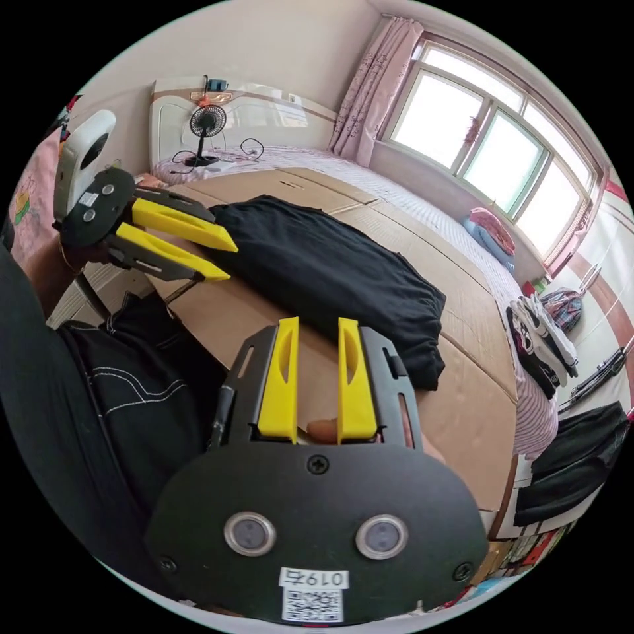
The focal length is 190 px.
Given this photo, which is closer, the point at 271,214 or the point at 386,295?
the point at 386,295

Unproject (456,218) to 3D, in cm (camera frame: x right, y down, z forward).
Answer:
(225.2, -171.8, 229.8)

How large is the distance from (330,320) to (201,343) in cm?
22.1

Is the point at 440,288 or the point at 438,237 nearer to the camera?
the point at 440,288

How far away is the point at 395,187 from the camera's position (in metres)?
2.032

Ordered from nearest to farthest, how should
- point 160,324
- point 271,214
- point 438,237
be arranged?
point 160,324 → point 271,214 → point 438,237

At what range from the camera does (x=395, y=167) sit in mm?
2315

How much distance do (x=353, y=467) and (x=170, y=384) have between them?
12.98 inches

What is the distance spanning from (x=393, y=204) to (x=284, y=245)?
1.405 metres

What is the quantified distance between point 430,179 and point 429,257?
111.99 inches

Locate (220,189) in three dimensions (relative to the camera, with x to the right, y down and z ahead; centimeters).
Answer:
(-42.9, -57.1, 61.0)

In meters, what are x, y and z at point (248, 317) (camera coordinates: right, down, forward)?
(-0.127, -0.010, 0.316)

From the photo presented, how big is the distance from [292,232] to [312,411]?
1.446ft

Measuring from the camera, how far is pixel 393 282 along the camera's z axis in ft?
1.510

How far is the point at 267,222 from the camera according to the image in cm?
46.7

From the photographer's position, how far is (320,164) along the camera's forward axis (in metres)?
1.589

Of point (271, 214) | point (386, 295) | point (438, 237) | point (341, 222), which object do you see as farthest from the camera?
point (438, 237)

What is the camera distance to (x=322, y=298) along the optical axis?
324 millimetres

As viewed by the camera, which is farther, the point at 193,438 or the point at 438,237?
the point at 438,237

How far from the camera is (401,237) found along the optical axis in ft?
2.507

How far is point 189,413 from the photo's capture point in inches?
9.28

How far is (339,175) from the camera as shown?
57.47 inches

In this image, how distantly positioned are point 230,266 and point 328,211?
1.795 ft
